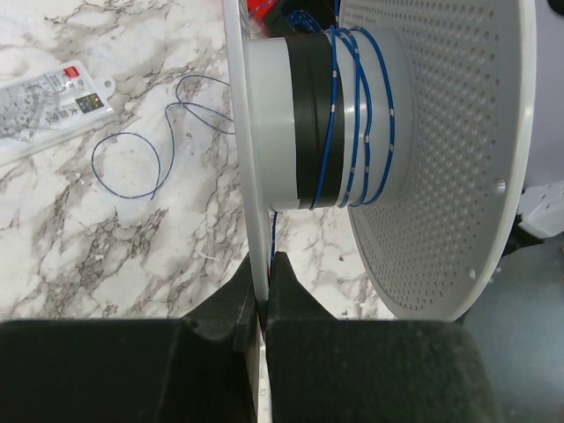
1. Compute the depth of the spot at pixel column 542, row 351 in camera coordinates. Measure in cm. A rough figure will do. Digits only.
68
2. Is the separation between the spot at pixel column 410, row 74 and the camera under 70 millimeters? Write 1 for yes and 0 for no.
0
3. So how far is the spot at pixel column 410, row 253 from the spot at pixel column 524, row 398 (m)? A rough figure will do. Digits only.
0.70
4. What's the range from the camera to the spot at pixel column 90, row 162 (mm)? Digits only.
393
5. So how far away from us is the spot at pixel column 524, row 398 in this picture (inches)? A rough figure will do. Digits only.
25
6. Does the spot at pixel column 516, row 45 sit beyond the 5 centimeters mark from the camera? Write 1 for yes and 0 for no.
1
